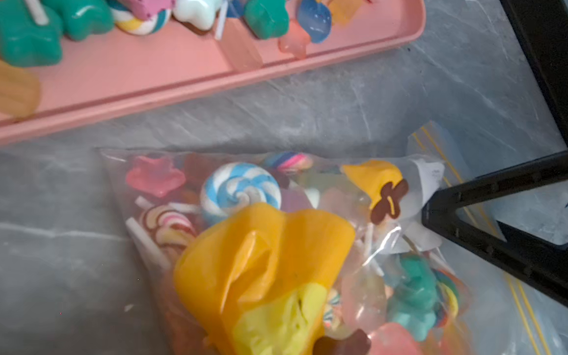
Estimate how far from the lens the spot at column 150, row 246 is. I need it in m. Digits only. 0.106
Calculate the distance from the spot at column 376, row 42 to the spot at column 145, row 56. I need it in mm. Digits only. 134
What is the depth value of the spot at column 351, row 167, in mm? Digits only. 142
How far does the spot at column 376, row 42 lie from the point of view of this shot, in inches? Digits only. 8.0
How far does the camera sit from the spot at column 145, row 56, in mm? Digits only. 131
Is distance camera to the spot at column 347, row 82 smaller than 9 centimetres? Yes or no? No.
